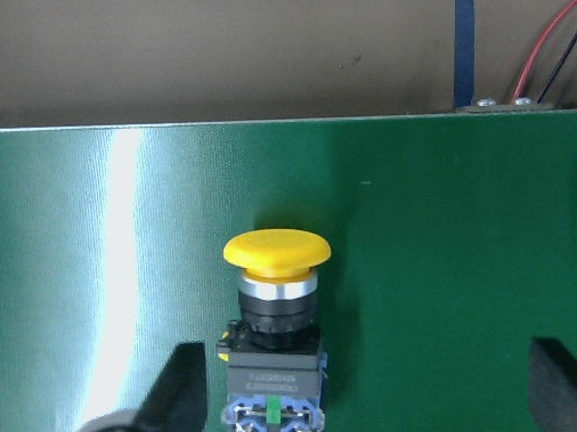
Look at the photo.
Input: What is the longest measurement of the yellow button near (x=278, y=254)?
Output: 1.6 inches
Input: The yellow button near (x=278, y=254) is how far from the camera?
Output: 7.6 inches
